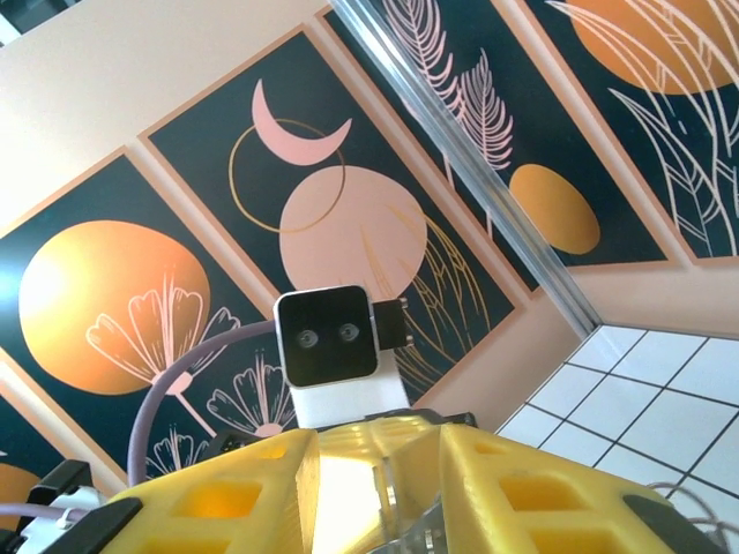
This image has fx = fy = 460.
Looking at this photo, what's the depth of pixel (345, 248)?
30.2 inches
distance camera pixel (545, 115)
24.0 inches
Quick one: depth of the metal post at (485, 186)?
31.7 inches
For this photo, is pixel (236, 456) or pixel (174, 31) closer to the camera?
Pixel (236, 456)
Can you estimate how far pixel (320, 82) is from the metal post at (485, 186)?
13.1 inches
